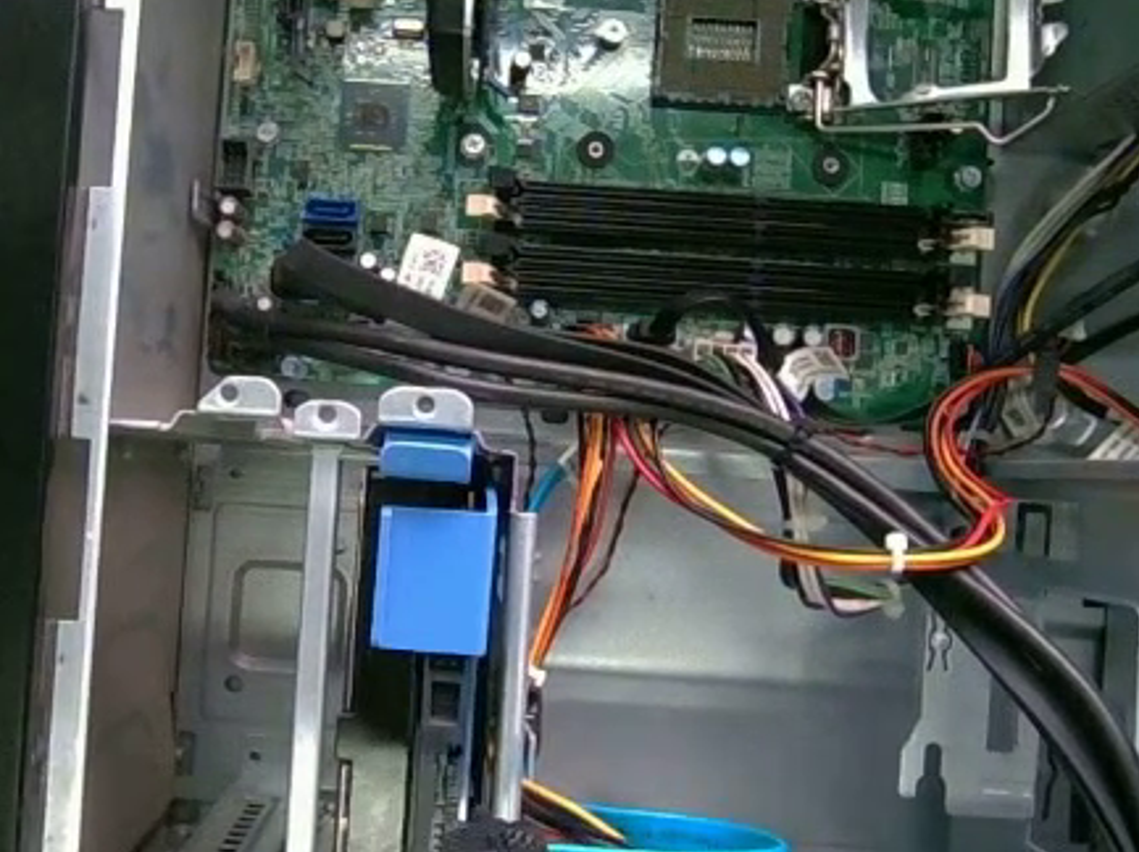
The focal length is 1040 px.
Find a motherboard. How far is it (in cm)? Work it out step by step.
Position in the image: (558, 72)
Opposite edges: (230, 56), (983, 118)
Apparent size = √((983 − 230)² + (118 − 56)²) = 756 px
Physical size ≈ 23.9 cm
Depth = focal length × physical size ÷ apparent size = 1040 × 23.9 ÷ 756 = 32.9 cm
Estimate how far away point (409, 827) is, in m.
0.195
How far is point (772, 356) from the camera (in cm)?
31.7
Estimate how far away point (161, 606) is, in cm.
32.0
